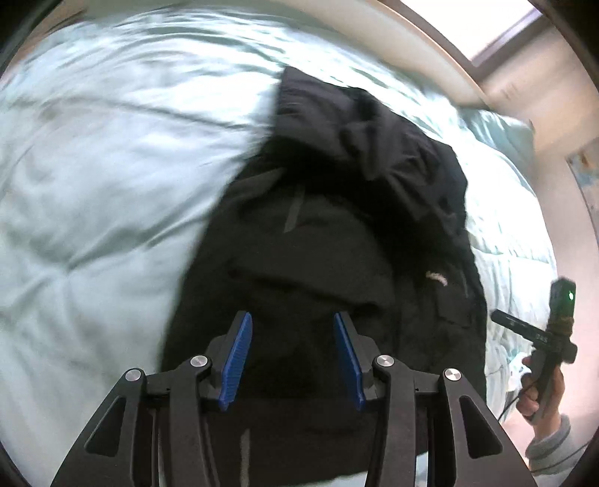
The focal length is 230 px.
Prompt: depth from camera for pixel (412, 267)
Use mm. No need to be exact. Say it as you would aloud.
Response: two hundred eighty-two millimetres

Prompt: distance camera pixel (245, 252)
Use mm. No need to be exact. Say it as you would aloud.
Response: two hundred four millimetres

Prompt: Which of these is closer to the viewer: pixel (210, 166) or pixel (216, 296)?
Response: pixel (216, 296)

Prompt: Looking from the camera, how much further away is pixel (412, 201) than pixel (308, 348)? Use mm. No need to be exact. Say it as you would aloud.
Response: fifty-six millimetres

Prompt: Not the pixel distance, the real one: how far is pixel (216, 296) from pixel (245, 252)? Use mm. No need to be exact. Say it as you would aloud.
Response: forty-seven millimetres

